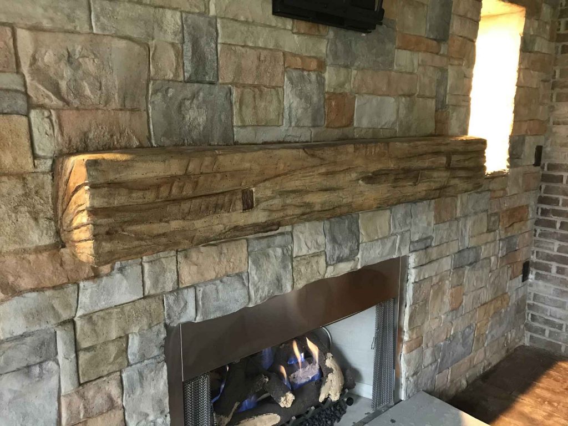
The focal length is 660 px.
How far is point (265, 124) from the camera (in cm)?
230.2
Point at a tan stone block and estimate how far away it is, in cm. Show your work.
Location: (81, 75)
Edge pixels: (20, 60), (147, 81)
Size in pixels = √((147 - 20)² + (81 - 60)²) = 129 px
Actual size ≈ 36.5 cm
Distance = focal length × actual size / size in pixels = 660 × 36.5 / 129 = 186.7 cm
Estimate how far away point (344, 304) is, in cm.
272.3
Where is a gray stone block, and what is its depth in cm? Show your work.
Location: (191, 114)
Edge pixels: (150, 108), (232, 119)
Size in pixels = √((232 - 150)² + (119 - 108)²) = 83 px
Actual size ≈ 26.1 cm
Distance = focal length × actual size / size in pixels = 660 × 26.1 / 83 = 207.5 cm
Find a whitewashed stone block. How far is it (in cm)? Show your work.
Location: (111, 289)
Edge pixels: (78, 304), (141, 275)
Size in pixels = √((141 - 78)² + (304 - 275)²) = 69 px
Actual size ≈ 20.8 cm
Distance = focal length × actual size / size in pixels = 660 × 20.8 / 69 = 199.0 cm
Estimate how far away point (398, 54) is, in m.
2.731
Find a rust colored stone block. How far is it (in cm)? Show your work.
Location: (250, 66)
Edge pixels: (218, 61), (283, 70)
Size in pixels = √((283 - 218)² + (70 - 61)²) = 66 px
Actual size ≈ 21.9 cm
Distance = focal length × actual size / size in pixels = 660 × 21.9 / 66 = 219.0 cm
